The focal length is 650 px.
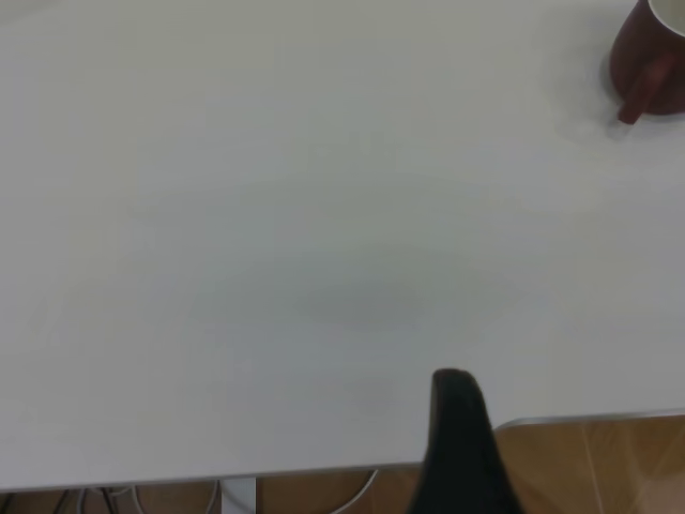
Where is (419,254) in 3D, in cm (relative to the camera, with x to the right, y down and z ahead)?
(5.4, -0.8, 50.9)

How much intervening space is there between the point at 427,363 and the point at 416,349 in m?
0.01

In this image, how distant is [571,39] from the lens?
23.43 inches

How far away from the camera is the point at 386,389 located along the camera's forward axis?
18.32 inches

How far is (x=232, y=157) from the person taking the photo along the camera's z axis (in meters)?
0.55

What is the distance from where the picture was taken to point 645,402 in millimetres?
459

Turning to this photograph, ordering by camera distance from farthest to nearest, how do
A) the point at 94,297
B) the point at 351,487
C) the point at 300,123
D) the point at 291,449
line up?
the point at 351,487 > the point at 300,123 > the point at 94,297 > the point at 291,449

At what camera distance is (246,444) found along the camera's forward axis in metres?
0.45

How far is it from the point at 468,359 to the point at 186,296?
0.21 metres

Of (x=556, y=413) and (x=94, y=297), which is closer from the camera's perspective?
(x=556, y=413)

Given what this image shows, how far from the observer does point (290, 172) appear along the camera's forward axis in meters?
0.54

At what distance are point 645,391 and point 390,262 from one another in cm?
20.2

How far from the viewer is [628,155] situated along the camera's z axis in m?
0.54

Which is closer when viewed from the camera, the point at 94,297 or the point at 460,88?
the point at 94,297

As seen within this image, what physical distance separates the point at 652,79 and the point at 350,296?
27.8 centimetres

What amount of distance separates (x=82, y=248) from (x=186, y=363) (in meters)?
0.13

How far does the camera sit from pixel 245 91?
57.9 centimetres

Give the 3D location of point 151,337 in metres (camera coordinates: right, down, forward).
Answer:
(-0.146, 0.054, 0.485)

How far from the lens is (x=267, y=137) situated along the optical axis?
558 mm

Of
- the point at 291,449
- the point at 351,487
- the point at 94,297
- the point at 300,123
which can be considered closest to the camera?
the point at 291,449

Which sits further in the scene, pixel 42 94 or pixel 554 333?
pixel 42 94

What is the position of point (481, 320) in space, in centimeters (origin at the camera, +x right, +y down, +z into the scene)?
(9.7, 4.1, 48.6)

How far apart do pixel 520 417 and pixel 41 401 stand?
336 millimetres
